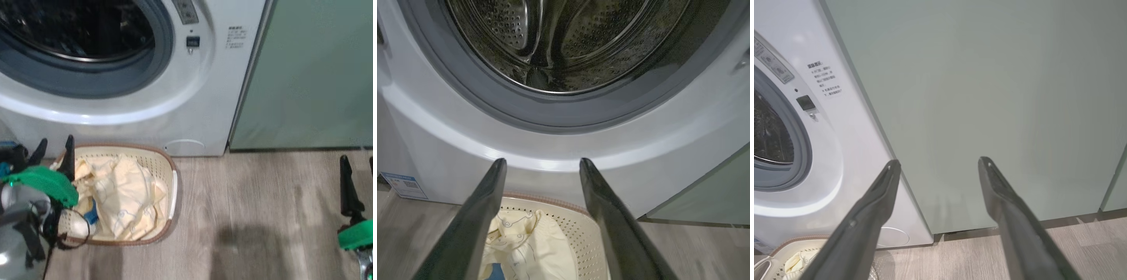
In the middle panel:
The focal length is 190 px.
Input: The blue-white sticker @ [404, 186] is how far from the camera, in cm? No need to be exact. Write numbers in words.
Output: thirty-seven centimetres
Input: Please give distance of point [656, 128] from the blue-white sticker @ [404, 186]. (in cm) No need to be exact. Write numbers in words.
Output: fifty centimetres
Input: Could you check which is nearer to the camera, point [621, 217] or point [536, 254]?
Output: point [621, 217]
